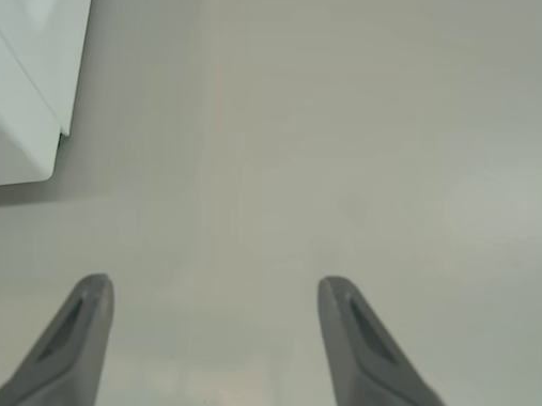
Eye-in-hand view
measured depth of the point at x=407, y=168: 37.3 cm.
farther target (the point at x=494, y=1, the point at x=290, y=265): The point at x=494, y=1.
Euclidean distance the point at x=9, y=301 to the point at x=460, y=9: 40.5 cm.
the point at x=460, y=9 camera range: 45.7 cm.
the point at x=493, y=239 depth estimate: 33.7 cm.
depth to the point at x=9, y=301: 34.5 cm.
